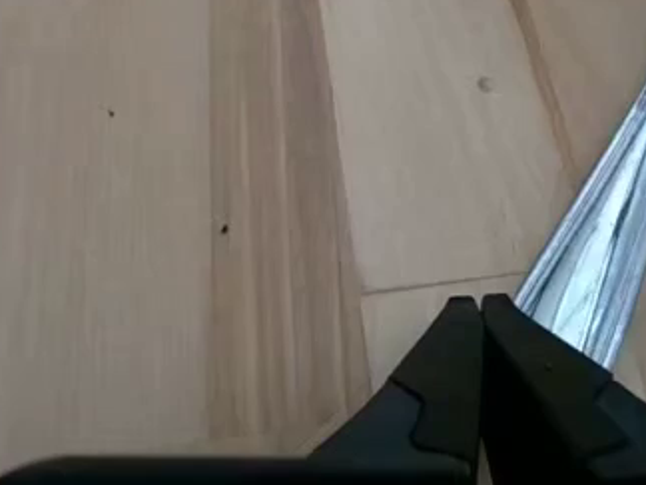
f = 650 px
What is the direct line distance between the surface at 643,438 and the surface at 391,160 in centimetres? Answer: Best guess: 8.1 cm.
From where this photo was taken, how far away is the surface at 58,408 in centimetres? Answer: 11.4 cm.
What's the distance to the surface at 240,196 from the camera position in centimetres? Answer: Around 12.7 cm.
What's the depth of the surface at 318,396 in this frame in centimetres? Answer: Close to 11.3 cm.
